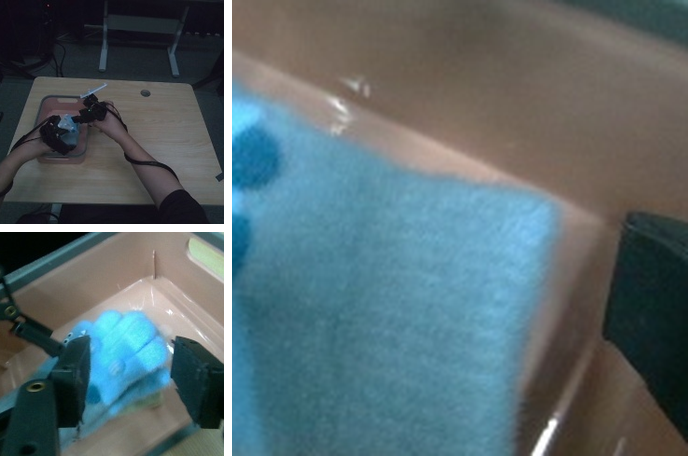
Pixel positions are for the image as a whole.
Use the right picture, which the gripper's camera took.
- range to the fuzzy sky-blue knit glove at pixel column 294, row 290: 11.3 cm
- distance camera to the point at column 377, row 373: 10.9 cm
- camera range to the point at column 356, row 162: 12.0 cm
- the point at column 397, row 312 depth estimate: 11.1 cm
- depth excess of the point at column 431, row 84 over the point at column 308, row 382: 4.7 cm
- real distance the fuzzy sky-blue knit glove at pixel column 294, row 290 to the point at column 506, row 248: 4.2 cm
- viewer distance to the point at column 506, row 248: 11.4 cm
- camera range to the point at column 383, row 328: 11.1 cm
